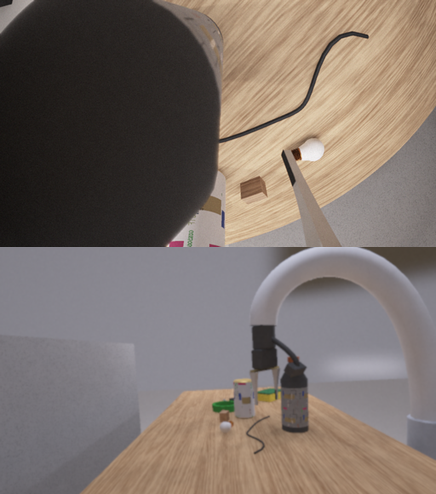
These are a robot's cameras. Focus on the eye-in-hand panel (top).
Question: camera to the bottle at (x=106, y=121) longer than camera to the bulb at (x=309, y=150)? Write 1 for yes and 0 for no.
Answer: 0

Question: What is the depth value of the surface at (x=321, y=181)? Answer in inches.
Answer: ~9.9 in

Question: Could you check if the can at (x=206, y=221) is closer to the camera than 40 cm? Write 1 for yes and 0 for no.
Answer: 1

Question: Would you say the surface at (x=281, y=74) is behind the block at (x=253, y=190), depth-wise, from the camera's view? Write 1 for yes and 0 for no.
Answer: 0

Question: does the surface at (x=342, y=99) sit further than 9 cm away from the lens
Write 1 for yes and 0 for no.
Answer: 1

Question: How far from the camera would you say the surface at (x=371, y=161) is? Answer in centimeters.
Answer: ~22.7 cm

